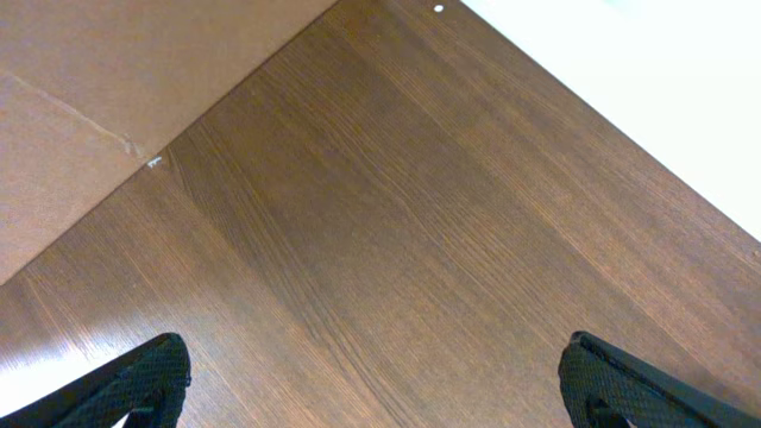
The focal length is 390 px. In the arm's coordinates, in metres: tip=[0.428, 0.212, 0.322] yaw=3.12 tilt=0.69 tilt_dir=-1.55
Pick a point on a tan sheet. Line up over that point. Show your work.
Tan sheet: at (120, 65)
Going straight down, the gripper lands at: (391, 318)
Offset right in the picture ≈ -0.274 m
Offset up in the picture ≈ 0.245 m
Picture right, in the arm's axes = (cos(yaw), sin(yaw)) = (cos(3.12), sin(3.12)) = (-1.000, 0.022)
Picture up, in the arm's axes = (-sin(yaw), cos(yaw)) = (-0.022, -1.000)
Move = offset right * picture right + offset up * picture up = -0.274 * (-1.000, 0.022) + 0.245 * (-0.022, -1.000) = (0.269, -0.251) m
Target = tip + move = (0.428, 0.212) + (0.269, -0.251) = (0.697, -0.039) m
Length of the move = sqrt(0.269^2 + (-0.251)^2) = 0.368 m
Lined up before moving (within 0.02 m)? 0.368 >= 0.02, so no
